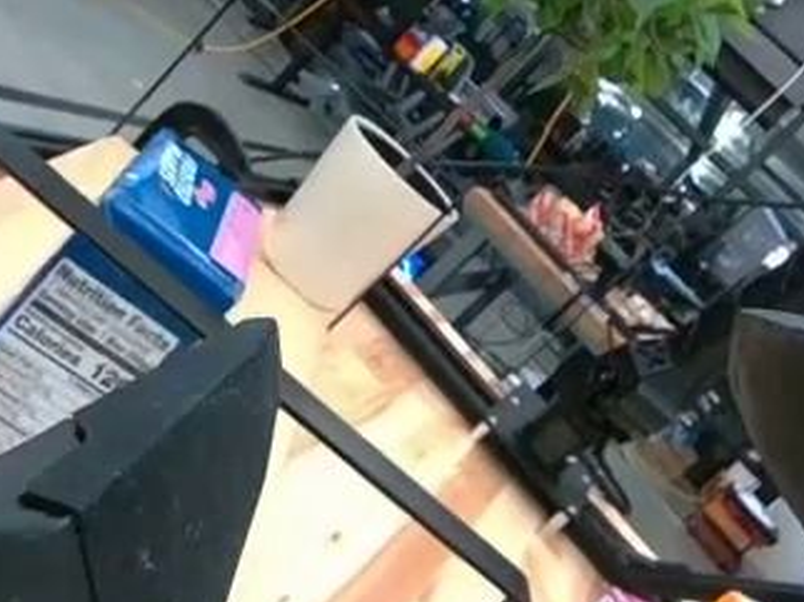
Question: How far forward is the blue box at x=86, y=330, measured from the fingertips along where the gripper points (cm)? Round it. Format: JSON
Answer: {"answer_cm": 8}

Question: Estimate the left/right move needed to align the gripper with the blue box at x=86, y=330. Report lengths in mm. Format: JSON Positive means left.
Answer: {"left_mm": 93}

